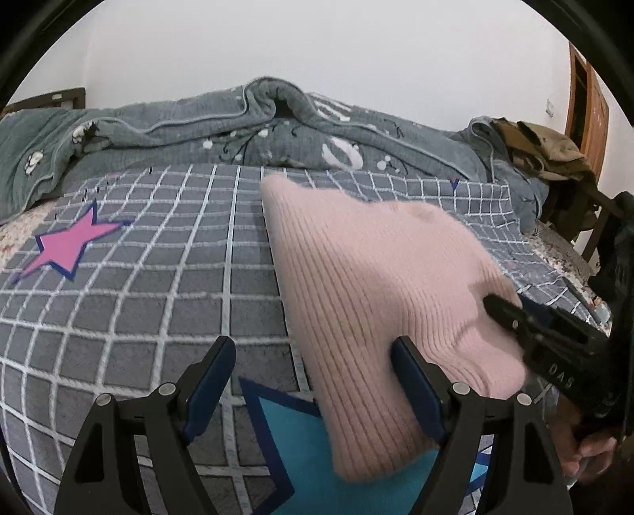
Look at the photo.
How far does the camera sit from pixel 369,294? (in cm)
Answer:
12.6 cm
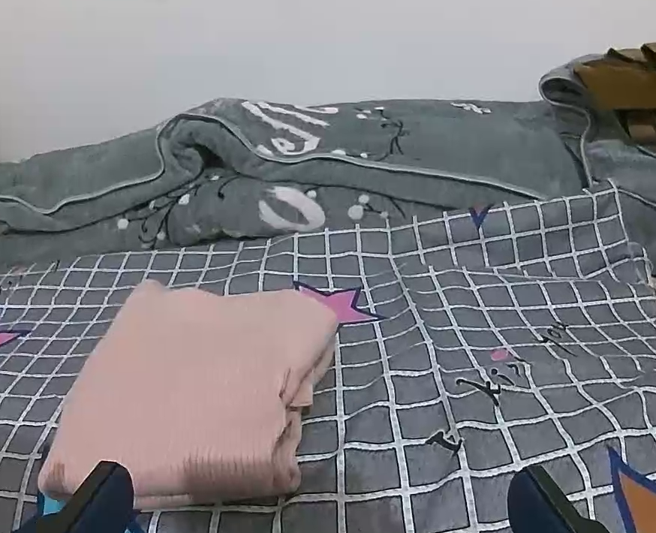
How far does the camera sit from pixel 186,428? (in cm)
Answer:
27.6 cm
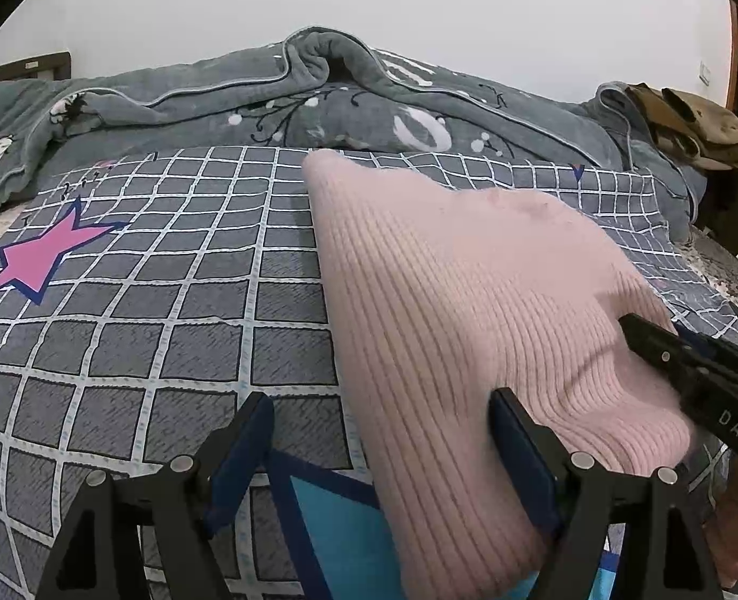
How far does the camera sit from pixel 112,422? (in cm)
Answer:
9.5 cm
